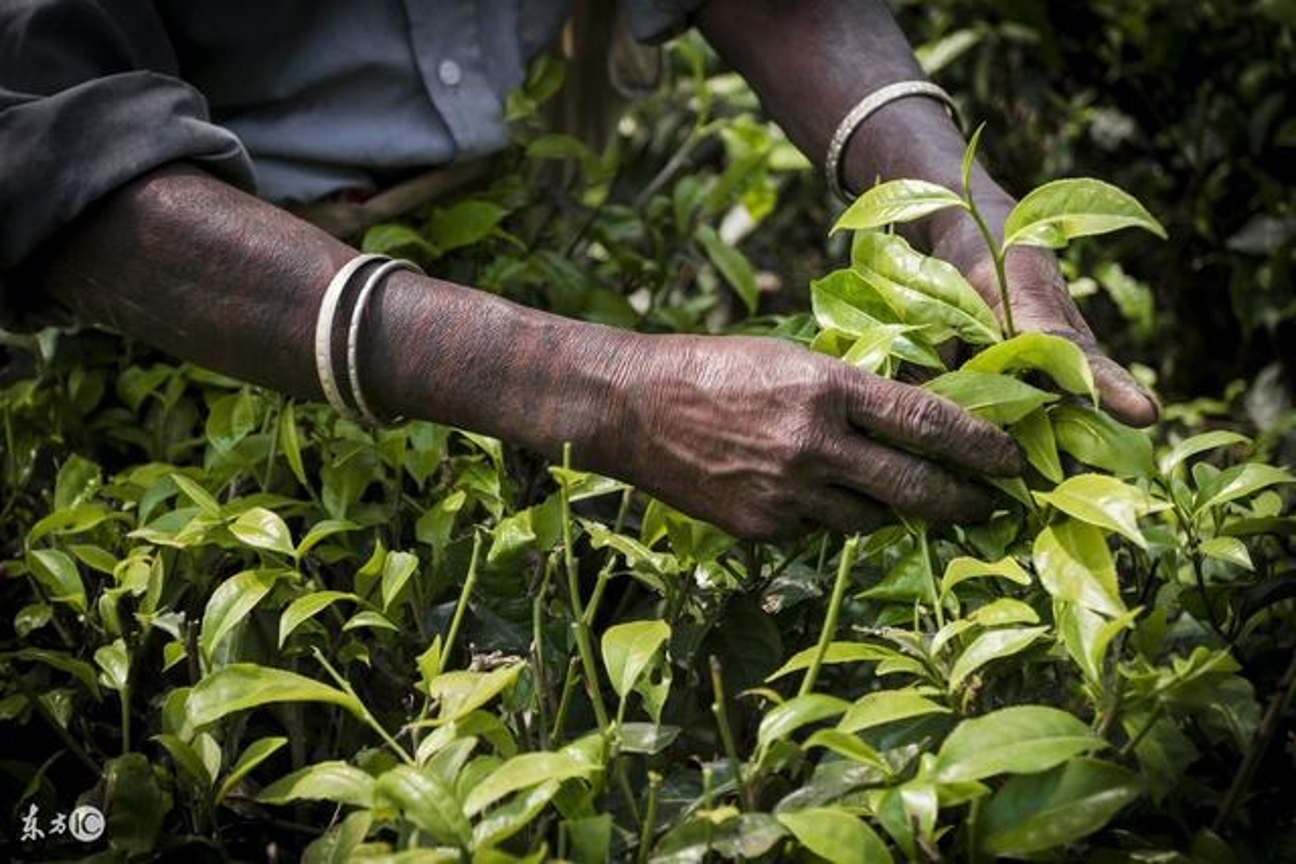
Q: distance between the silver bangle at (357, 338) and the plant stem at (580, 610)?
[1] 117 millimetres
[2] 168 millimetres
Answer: 2
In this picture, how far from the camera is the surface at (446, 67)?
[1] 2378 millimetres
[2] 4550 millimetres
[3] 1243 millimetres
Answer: 3
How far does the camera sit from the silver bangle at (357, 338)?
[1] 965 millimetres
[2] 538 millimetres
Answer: 1
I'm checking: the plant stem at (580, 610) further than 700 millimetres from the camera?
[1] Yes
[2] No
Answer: 1
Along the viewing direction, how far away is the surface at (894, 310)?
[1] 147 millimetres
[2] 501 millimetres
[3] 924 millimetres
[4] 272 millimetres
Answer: 3
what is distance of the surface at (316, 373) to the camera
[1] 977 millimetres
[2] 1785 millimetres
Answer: 1
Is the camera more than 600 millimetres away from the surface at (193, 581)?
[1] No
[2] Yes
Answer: 2
